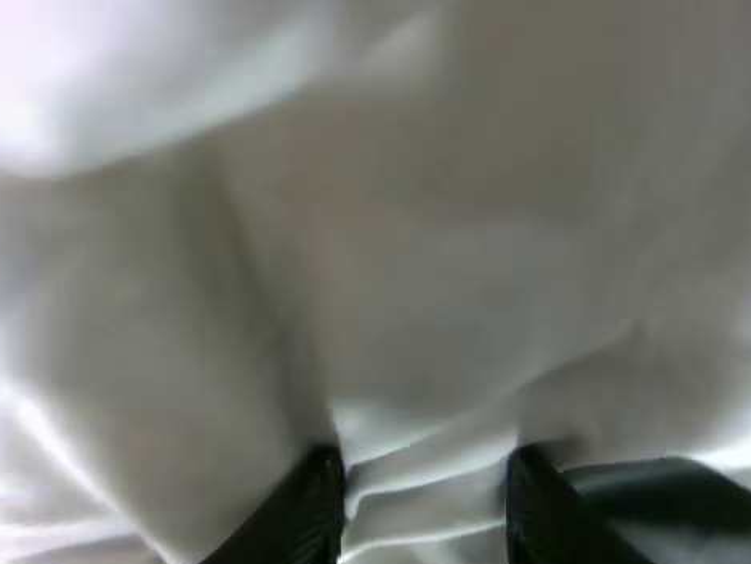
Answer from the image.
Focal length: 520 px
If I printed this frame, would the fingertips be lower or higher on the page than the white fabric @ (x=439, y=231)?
In the frame, the fingertips appear lower than the white fabric @ (x=439, y=231).
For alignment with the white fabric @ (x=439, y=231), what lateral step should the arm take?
I'd say 0.5 centimetres to the right.
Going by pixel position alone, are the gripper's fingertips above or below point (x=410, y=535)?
The gripper's fingertips appear above point (x=410, y=535) in the picture.
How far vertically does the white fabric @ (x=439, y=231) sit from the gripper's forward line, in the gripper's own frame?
You need 4.6 centimetres up.
